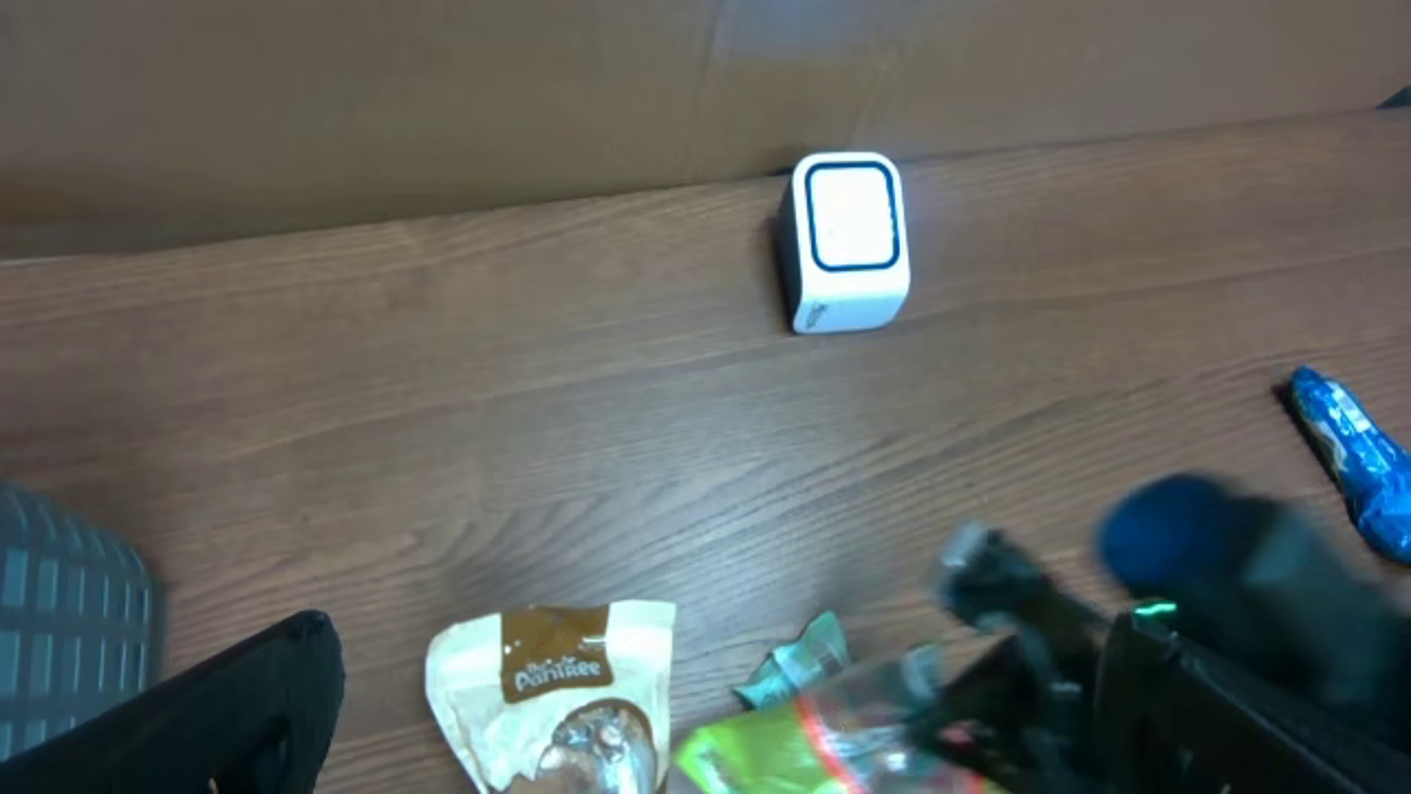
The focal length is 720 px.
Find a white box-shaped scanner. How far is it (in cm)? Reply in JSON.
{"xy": [841, 234], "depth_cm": 55.3}
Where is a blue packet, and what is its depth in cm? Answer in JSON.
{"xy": [1363, 459], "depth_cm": 60.5}
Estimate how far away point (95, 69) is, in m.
0.42
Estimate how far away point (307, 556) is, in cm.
48.3
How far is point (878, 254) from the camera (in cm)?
55.7
